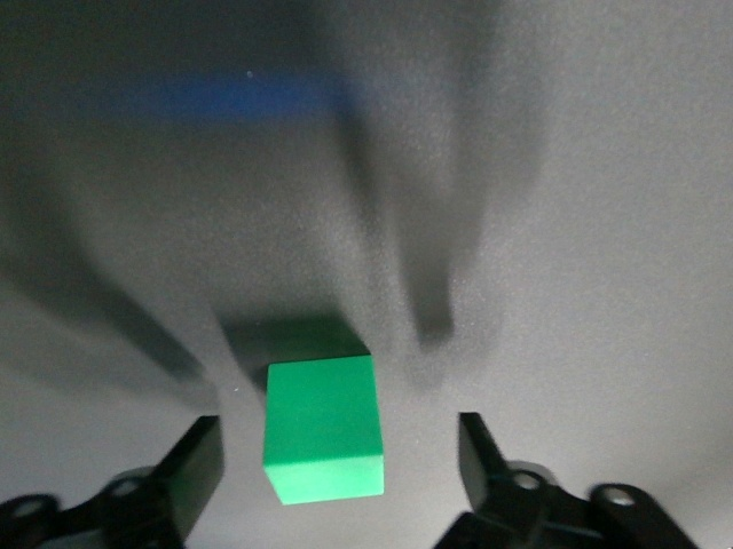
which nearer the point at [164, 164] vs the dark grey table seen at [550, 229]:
the point at [164, 164]
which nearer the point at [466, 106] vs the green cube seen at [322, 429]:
the point at [466, 106]
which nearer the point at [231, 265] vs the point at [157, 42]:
the point at [157, 42]
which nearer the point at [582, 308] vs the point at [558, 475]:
the point at [582, 308]
